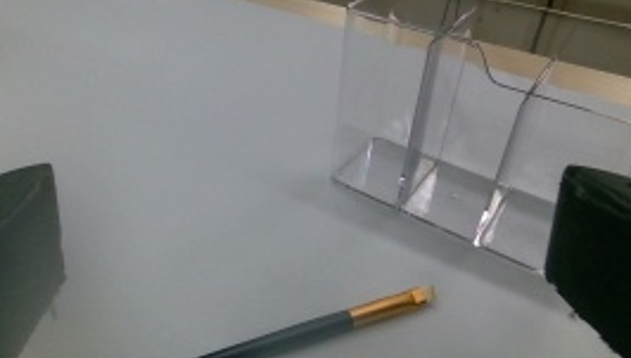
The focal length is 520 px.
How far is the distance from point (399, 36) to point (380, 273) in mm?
106

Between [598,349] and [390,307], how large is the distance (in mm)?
82

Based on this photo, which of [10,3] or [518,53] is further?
[10,3]

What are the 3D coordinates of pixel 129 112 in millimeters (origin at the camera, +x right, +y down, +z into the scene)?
(-127, -45, 336)

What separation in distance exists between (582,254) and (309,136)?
24.8 centimetres

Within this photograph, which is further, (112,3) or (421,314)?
(112,3)

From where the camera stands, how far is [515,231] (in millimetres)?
244

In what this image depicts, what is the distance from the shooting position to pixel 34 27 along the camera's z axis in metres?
0.439

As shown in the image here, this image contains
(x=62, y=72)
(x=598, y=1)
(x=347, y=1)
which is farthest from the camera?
(x=347, y=1)

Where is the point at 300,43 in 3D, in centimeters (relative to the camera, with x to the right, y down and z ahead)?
(-1.4, -11.8, 44.4)

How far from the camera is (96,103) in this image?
34.3cm

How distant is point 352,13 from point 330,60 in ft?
0.621

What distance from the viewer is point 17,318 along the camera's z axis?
0.071 meters

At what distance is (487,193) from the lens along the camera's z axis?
242 millimetres

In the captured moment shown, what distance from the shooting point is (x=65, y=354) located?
0.195 m

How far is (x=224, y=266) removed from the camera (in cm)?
23.7

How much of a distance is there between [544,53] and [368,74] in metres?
0.082

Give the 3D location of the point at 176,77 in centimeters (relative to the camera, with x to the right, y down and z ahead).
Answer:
(-10.6, -7.8, 37.9)

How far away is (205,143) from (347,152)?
0.093m

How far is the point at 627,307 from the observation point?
0.267ft

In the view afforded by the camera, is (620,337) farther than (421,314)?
No

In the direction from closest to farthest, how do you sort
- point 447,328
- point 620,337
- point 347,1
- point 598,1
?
1. point 620,337
2. point 447,328
3. point 598,1
4. point 347,1

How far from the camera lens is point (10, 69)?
1.227ft
